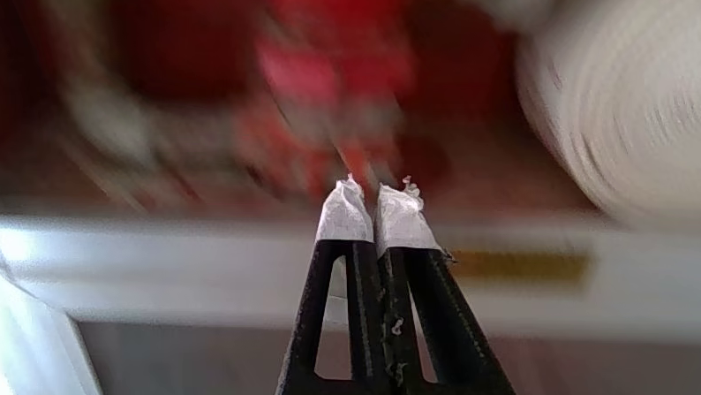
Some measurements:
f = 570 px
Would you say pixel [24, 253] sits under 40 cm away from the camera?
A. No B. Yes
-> B
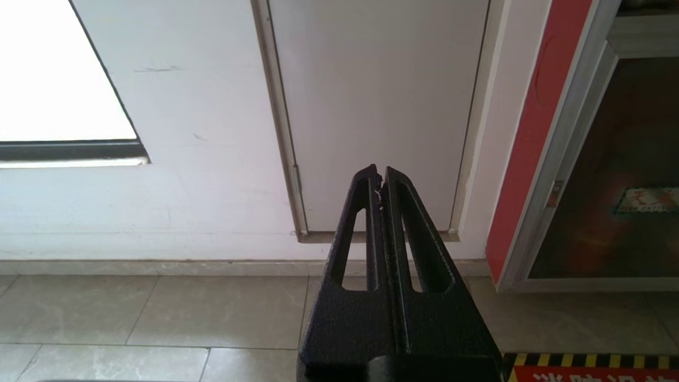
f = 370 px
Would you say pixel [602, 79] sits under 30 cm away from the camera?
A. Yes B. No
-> B
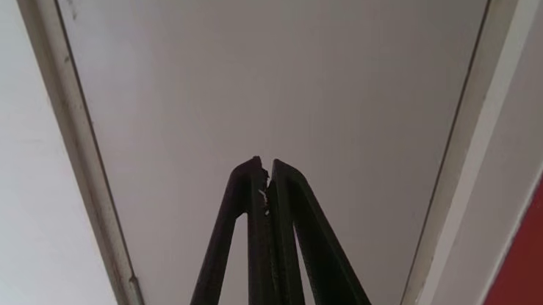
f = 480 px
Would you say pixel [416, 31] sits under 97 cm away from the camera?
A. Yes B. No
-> A
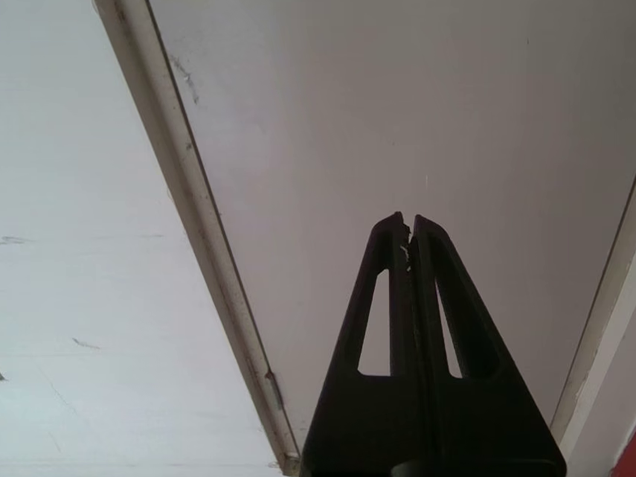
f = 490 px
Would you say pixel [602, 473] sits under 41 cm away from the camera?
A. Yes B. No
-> B
